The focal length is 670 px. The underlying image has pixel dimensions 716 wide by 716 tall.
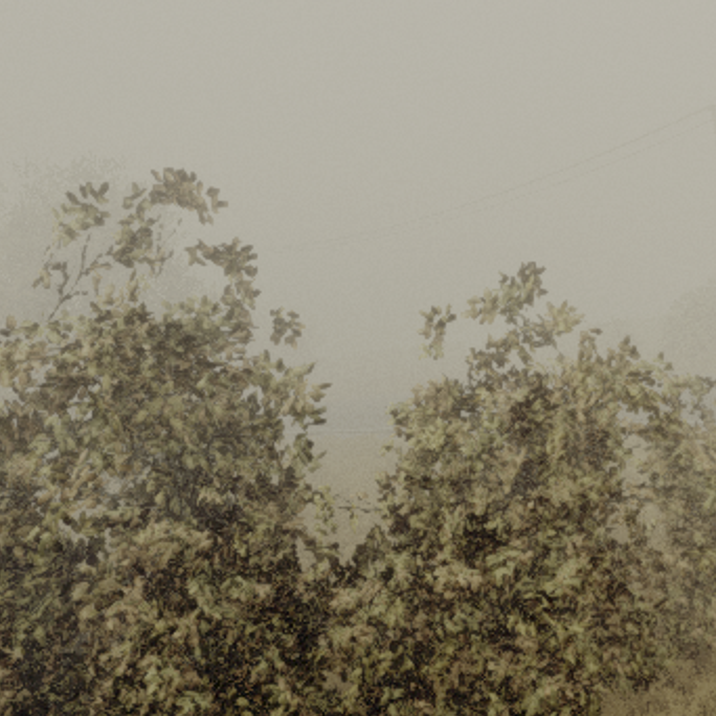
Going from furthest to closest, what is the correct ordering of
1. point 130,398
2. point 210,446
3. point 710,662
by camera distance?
1. point 710,662
2. point 210,446
3. point 130,398

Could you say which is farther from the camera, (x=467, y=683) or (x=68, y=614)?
(x=68, y=614)

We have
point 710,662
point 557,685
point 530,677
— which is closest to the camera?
point 557,685

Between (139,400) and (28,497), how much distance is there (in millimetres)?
1937

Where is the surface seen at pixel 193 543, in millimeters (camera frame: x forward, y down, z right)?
(6648, 1730, -1467)

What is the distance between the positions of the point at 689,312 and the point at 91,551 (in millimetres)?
29665

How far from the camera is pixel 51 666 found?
26.3 feet

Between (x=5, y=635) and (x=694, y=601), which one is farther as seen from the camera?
(x=694, y=601)

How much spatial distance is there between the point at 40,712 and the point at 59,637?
127cm

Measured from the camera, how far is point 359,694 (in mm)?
6716

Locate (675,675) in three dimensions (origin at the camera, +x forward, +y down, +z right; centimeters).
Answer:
(880, 442, 443)

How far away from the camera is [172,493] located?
830cm

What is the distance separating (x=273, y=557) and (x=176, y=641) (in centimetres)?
124

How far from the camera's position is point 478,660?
6695 millimetres

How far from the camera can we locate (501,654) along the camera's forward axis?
258 inches

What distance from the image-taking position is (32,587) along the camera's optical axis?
8637 millimetres

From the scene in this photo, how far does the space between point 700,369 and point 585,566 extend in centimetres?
2655

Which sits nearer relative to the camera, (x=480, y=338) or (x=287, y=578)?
(x=287, y=578)

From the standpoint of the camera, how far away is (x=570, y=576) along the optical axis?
5554 millimetres

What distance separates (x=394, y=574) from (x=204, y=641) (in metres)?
1.93

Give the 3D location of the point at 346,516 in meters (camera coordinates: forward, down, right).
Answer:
(18.69, 4.31, -0.17)

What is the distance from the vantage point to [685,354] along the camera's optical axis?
30.5 meters
